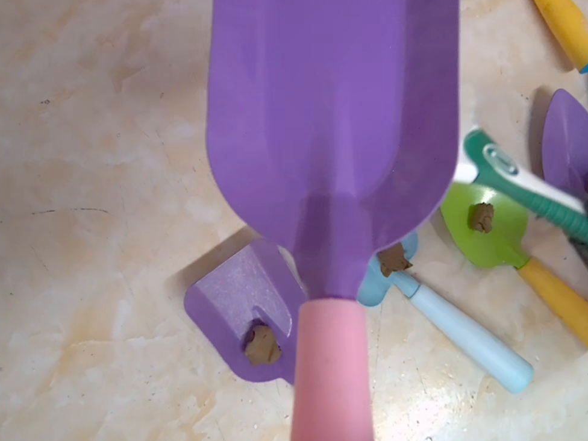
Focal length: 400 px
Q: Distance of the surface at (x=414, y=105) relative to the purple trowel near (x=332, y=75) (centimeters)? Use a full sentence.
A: The 3D distance between the purple trowel near (x=332, y=75) and the surface at (x=414, y=105) comes to 2.6 cm.
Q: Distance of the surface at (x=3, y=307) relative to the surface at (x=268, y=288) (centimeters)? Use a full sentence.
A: The 3D distance between the surface at (x=268, y=288) and the surface at (x=3, y=307) comes to 17.4 cm.
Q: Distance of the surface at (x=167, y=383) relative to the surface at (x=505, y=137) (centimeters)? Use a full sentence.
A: The 3D distance between the surface at (x=505, y=137) and the surface at (x=167, y=383) comes to 32.6 cm.
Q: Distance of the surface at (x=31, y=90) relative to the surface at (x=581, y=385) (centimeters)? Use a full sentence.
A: The 3D distance between the surface at (x=581, y=385) and the surface at (x=31, y=90) comes to 47.4 cm.
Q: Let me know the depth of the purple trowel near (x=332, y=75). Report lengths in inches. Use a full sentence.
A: In this image, the depth of the purple trowel near (x=332, y=75) is roughly 4.8 in.
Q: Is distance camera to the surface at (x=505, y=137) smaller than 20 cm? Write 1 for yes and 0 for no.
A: 0
